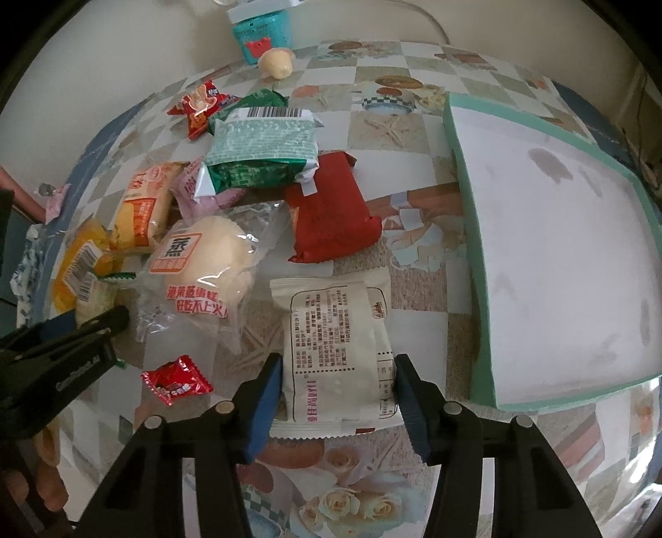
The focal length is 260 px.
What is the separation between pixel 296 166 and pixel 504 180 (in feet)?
0.504

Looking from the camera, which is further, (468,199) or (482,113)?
(482,113)

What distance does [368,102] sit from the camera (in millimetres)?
195

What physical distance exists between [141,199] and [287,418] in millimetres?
187

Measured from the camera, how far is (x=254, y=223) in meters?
0.128

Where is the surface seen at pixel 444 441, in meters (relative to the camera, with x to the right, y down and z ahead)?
(0.033, 0.045, 0.061)

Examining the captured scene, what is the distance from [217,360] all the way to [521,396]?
7.14 inches

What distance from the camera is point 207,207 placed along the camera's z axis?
145mm

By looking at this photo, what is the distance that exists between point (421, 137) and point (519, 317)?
15.6 centimetres

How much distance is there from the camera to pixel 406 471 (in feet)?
0.348

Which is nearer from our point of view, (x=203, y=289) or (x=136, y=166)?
(x=203, y=289)

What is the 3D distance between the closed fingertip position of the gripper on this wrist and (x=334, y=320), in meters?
0.027

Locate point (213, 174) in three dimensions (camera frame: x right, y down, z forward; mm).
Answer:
(-66, -64, 116)

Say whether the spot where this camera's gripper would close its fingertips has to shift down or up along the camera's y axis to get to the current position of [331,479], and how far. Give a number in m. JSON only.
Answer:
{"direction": "down", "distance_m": 0.064}

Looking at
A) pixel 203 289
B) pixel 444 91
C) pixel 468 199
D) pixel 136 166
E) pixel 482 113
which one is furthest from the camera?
pixel 136 166

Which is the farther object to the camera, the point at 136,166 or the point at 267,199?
the point at 136,166

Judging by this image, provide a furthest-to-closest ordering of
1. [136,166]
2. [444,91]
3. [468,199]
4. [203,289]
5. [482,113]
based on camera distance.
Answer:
1. [136,166]
2. [444,91]
3. [482,113]
4. [468,199]
5. [203,289]

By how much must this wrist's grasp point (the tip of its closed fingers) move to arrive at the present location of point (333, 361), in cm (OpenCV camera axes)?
(-0.2, -0.6, -2.1)

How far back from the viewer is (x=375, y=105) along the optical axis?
19.2 centimetres

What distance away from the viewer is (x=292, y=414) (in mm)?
101

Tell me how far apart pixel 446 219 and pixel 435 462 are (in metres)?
0.138

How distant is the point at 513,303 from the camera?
0.408ft

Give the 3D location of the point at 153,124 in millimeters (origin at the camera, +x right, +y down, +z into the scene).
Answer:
(-290, -267, 260)

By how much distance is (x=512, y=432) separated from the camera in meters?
0.059

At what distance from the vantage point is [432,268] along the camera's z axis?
0.458ft

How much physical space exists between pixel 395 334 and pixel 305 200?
0.088 meters

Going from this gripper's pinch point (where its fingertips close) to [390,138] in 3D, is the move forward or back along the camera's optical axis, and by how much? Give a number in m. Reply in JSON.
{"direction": "forward", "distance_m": 0.046}
